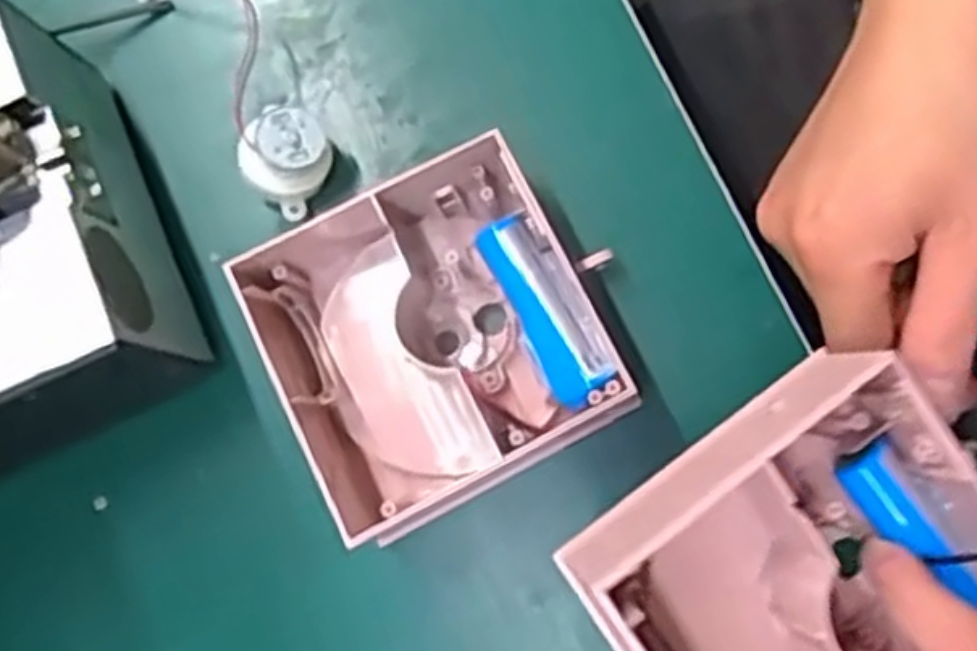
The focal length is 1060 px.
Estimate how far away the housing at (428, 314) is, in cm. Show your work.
Edges: (285, 414), (610, 250)
Actual size ≈ 12.7 cm
Size in the image = √((610 - 285)² + (414 - 250)²) = 364 px
Distance from the camera = focal length × actual size / size in the image = 1060 × 12.7 / 364 = 37.0 cm
